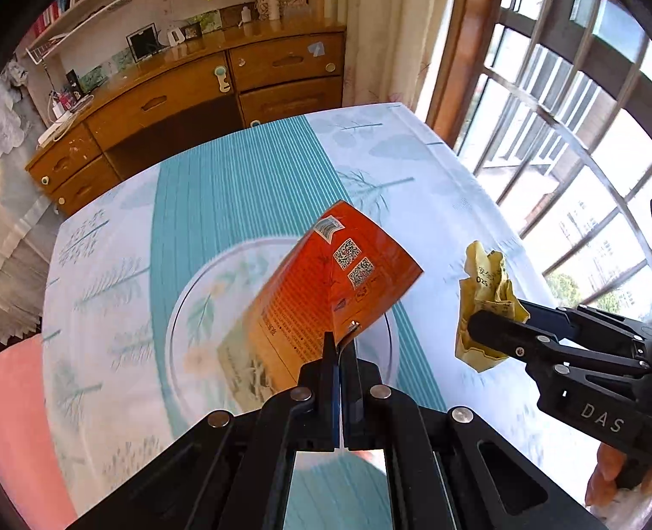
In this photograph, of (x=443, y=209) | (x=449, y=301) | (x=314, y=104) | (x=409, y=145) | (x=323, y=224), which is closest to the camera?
(x=323, y=224)

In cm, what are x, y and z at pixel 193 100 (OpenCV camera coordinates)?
(-38.1, -47.4, 57.7)

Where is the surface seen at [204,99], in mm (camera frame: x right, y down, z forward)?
(-352, -479, 587)

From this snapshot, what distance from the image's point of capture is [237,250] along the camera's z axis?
0.228 metres

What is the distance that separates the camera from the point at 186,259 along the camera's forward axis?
0.740 feet

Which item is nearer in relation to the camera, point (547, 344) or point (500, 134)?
point (547, 344)

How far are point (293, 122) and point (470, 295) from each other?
1.027ft

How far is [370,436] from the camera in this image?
0.208ft

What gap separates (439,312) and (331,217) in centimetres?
12.2

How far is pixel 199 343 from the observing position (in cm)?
18.8

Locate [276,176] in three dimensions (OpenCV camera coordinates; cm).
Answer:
(-5.4, -9.7, 27.3)

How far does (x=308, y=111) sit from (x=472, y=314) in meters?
0.814

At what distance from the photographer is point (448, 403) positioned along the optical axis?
161 millimetres

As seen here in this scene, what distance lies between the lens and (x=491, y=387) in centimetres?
16.3

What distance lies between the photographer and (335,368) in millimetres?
94

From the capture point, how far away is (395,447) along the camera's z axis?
2.02 inches

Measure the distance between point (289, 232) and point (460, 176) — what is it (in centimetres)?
21.2

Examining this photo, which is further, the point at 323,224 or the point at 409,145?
the point at 409,145

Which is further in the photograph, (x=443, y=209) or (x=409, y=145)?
(x=409, y=145)

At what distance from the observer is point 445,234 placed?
0.233 metres

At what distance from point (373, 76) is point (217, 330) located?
0.645m

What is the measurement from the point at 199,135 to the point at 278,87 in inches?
11.26

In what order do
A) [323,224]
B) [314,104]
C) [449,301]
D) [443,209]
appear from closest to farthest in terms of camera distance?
[323,224] → [449,301] → [443,209] → [314,104]
